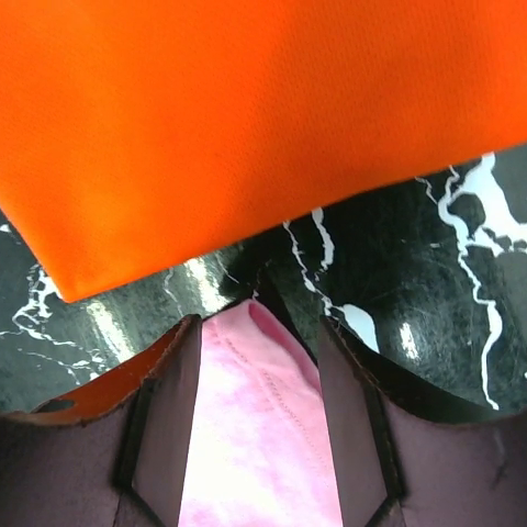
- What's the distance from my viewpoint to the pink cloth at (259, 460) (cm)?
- Its depth is about 19 cm.
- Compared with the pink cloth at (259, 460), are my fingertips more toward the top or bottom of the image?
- The fingertips are closer to the top edge than the pink cloth at (259, 460).
